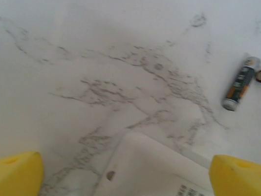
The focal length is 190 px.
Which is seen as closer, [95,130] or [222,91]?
[95,130]

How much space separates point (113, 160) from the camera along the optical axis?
106 mm

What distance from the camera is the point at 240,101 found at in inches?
5.23

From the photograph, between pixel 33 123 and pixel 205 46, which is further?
pixel 205 46

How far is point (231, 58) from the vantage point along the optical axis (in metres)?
0.141

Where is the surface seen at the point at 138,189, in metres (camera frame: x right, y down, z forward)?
(0.004, 0.050, 0.102)

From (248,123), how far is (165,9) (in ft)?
0.351

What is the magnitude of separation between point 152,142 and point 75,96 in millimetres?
53

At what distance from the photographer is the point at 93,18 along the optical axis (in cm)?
10.1

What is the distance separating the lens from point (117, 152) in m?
0.107

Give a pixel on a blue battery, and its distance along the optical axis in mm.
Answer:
(240,83), 135 mm

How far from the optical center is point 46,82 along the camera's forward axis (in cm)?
9.2

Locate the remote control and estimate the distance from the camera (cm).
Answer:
(149,187), 10.0 cm

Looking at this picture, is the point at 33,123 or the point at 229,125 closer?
the point at 33,123

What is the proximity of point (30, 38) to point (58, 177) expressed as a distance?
2.74 inches

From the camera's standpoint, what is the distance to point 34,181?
85mm

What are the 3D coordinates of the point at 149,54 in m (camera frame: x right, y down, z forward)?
(0.011, -0.026, 0.115)

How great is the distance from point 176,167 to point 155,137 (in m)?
0.021

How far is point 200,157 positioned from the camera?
0.131 metres
